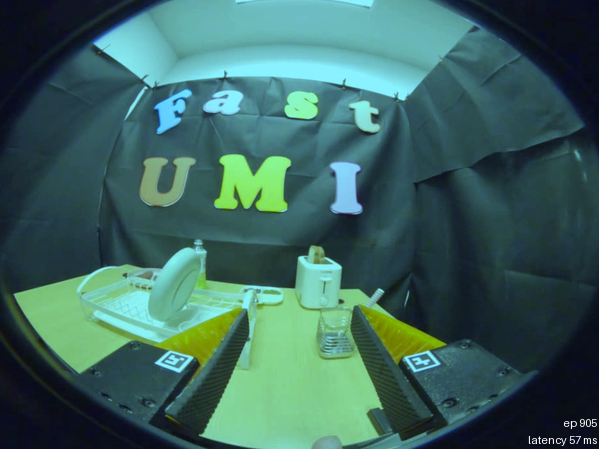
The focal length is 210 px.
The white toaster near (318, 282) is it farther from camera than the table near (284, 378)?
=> yes
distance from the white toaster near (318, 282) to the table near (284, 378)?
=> 379mm
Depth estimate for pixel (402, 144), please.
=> 1036mm
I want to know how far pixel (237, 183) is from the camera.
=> 948mm
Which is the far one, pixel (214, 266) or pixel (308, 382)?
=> pixel (214, 266)
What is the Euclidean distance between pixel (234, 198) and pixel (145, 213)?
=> 491mm
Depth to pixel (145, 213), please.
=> 840mm
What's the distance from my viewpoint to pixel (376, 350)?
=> 83mm
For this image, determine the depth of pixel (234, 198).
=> 943mm
